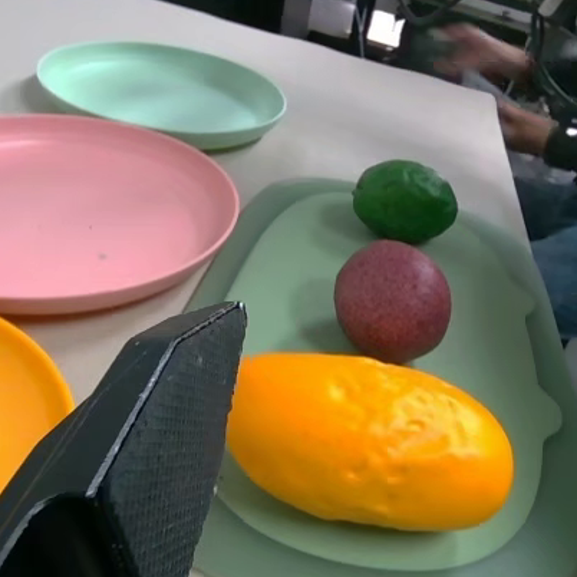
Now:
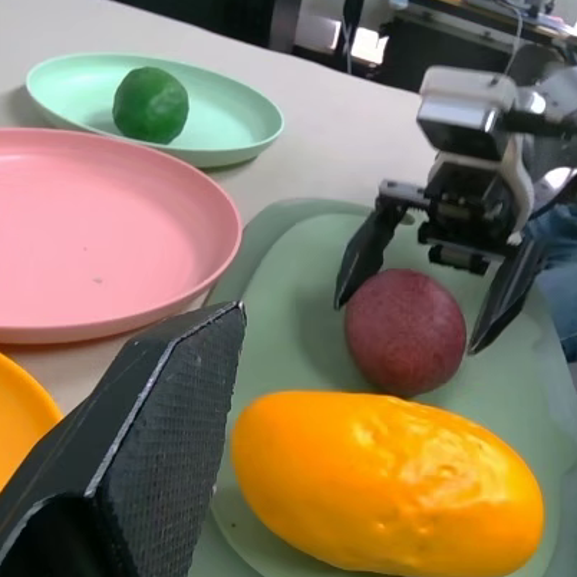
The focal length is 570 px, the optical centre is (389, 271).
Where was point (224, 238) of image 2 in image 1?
[223, 216]
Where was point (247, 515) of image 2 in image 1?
[235, 470]
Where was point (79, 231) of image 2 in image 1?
[86, 211]
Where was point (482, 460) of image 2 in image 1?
[452, 416]
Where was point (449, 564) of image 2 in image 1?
[419, 513]
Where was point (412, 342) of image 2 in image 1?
[397, 310]
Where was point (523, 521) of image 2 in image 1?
[490, 474]
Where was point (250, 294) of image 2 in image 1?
[247, 269]
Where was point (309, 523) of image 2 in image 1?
[286, 472]
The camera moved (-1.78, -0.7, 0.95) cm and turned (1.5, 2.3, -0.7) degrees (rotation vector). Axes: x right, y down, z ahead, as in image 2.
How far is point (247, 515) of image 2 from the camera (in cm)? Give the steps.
In image 1: (235, 470)
Lens distortion: small
Corrected for the turn = (235, 470) rotated by (-1.5, -2.3, 0.7) degrees = (206, 487)
Shift in x = 206 - 247 = -41 px
Pixels from centre = 206 - 389 = -183 px
Depth = (focal length * move right - pixels from centre * move ahead) / shift = (570 * (-1.78) - (-183) * 0.95) / (-41) = (-1014.6 - (-173.85)) / (-41) = -840.75 / (-41) = 20.5 cm
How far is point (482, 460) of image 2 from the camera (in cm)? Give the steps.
In image 1: (452, 416)
Lens distortion: small
Corrected for the turn = (452, 416) rotated by (-1.5, -2.3, 0.7) degrees = (427, 432)
Shift in x = 427 - 482 = -55 px
Pixels from centre = 427 - 389 = 38 px
Depth = (focal length * move right - pixels from centre * move ahead) / shift = (570 * (-1.78) - 38 * 0.95) / (-55) = (-1014.6 - 36.1) / (-55) = -1050.7 / (-55) = 19.1 cm
